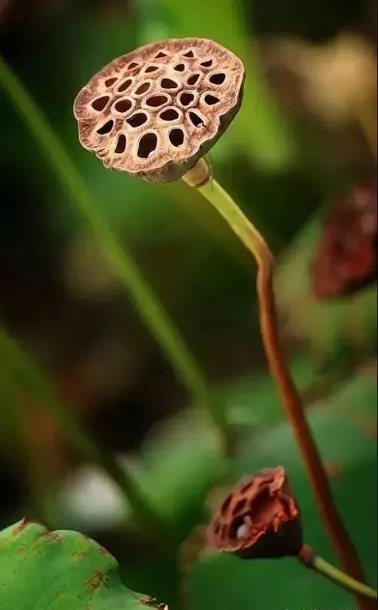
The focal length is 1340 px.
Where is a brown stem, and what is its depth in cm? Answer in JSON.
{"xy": [282, 364], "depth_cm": 79.9}
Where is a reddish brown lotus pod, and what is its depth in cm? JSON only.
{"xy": [160, 107], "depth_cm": 66.4}
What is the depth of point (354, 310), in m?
1.066
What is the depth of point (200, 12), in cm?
96.5
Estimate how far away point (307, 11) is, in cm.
116.2
